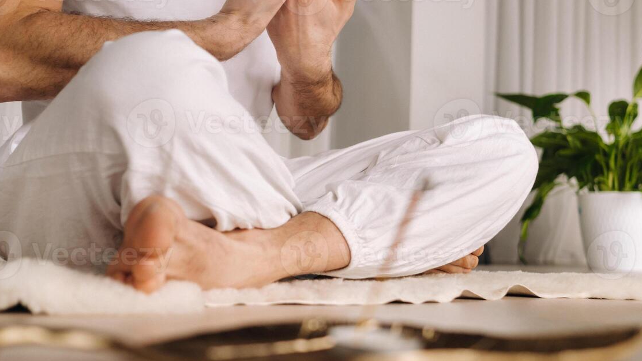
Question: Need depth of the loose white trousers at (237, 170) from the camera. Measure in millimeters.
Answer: approximately 1074 mm

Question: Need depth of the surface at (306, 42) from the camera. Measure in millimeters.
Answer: approximately 1514 mm

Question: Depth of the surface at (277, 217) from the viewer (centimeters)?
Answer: approximately 113.4 cm

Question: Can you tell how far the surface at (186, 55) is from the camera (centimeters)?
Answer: approximately 104.0 cm

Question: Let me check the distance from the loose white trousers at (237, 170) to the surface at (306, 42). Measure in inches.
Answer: approximately 19.3 in

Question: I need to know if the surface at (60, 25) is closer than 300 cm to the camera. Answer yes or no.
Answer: yes

